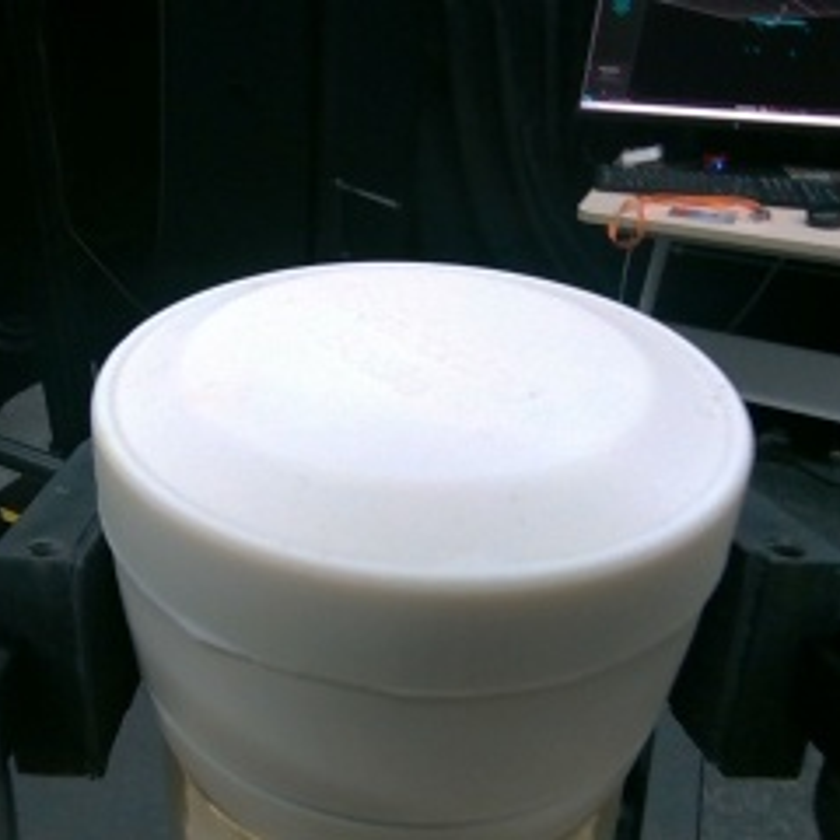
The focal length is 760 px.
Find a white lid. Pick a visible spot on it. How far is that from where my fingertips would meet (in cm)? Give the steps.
Where the fingertips would meet: pixel (371, 464), depth ≈ 11.2 cm
White lid: pixel (418, 456), depth ≈ 6.2 cm
Forward = object depth − fingertip depth = 6.2 − 11.2 = -5.0 cm
Right of the fingertips ≈ 0.0 cm
Down from the fingertips ≈ -0.4 cm
Total distance = √(forward² + right² + down²) = √((-5.0)² + 0.0² + (-0.4)²) = 5.0 cm
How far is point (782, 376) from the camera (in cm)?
175.2
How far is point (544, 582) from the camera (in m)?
0.05
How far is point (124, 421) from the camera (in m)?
0.07
